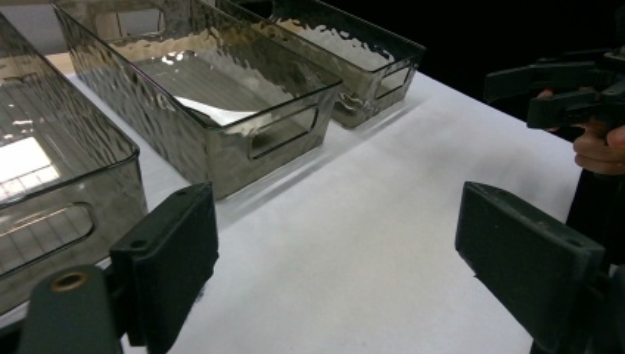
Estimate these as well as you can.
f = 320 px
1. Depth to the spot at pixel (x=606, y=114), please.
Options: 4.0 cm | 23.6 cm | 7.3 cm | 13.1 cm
23.6 cm
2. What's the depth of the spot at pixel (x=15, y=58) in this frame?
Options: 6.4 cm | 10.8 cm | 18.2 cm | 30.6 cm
30.6 cm
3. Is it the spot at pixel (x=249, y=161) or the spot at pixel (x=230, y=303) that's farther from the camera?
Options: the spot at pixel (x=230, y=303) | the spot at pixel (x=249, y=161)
the spot at pixel (x=249, y=161)
